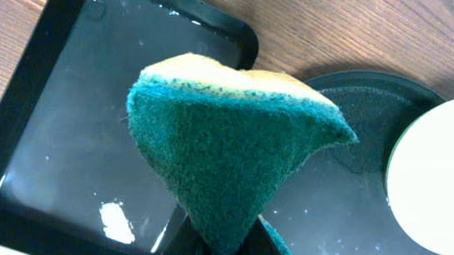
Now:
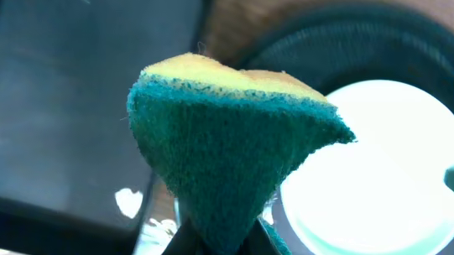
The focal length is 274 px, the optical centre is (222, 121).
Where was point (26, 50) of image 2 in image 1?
[84, 80]
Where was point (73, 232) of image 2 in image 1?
[100, 248]
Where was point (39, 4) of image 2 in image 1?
[102, 42]
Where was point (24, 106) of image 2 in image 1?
[74, 128]
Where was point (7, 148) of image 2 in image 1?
[53, 164]
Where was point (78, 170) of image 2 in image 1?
[113, 191]
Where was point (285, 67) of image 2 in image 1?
hidden
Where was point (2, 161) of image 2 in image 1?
[46, 175]
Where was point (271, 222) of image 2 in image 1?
out of view
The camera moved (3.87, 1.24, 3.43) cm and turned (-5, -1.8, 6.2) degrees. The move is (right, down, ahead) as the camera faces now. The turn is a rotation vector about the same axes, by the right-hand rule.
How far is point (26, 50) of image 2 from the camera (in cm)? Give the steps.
Same point in image 1: (84, 80)
Lens distortion: small
With the camera's turn undone = (84, 80) rotated by (5, 1.8, -6.2) degrees = (88, 71)
Parallax in x = 88 − 26 = 62 px
Pixels from centre = 88 − 222 = -134 px
Depth = (focal length × move right − pixels from centre × move ahead) / parallax = (274 × 3.87 − (-134) × 3.43) / 62 = (1060.38 − (-459.62)) / 62 = 1520 / 62 = 24.5 cm
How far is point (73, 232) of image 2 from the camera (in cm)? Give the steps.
Same point in image 1: (100, 248)
Lens distortion: small
With the camera's turn undone = (100, 248) rotated by (5, 1.8, -6.2) degrees = (127, 230)
Parallax in x = 127 − 73 = 54 px
Pixels from centre = 127 − 222 = -95 px
Depth = (focal length × move right − pixels from centre × move ahead) / parallax = (274 × 3.87 − (-95) × 3.43) / 54 = (1060.38 − (-325.85)) / 54 = 1386.23 / 54 = 25.7 cm
